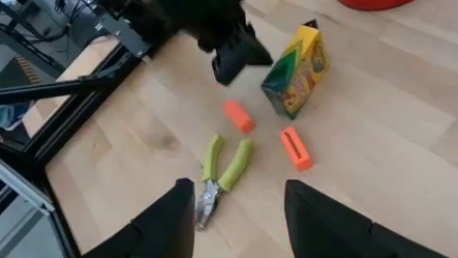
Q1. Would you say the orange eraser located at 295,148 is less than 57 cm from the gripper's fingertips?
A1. Yes

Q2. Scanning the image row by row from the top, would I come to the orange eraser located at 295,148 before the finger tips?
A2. Yes

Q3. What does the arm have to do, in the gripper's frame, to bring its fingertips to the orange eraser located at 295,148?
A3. Right by 9.2 cm, down by 10.4 cm, forward by 29.2 cm

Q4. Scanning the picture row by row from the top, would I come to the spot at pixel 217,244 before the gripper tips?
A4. No

